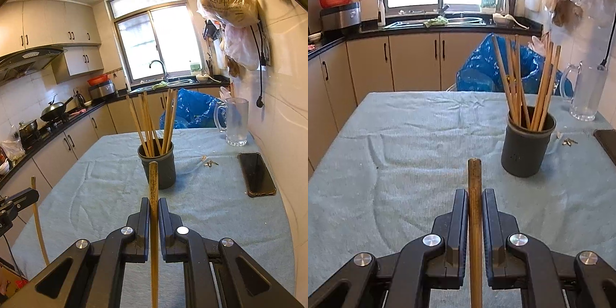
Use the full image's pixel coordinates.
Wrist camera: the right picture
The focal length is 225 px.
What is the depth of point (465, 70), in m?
0.827
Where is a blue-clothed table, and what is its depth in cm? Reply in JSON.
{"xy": [411, 157], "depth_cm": 40.8}
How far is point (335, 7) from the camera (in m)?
1.167
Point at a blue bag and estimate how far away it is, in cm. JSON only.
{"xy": [489, 60], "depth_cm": 86.4}
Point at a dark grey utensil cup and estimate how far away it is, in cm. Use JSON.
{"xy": [526, 144], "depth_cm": 34.4}
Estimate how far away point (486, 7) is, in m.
1.795
